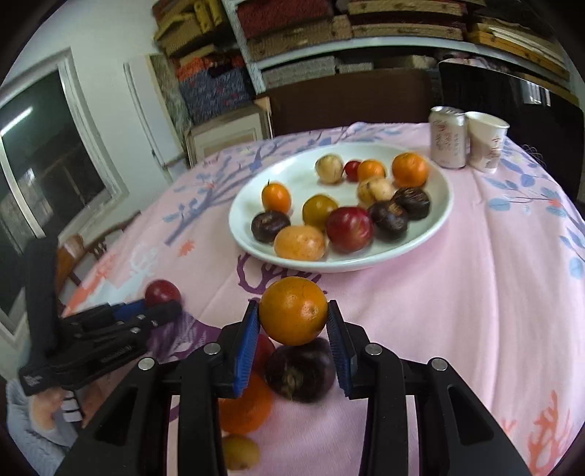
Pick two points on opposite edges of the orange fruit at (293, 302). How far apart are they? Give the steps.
Real size ≈ 3.7 cm
Endpoints: (293, 276), (293, 345)
Size in the image = 345 − 276 = 69 px
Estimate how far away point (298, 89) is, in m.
0.923
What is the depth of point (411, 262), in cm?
17.9
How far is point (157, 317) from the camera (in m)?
0.163
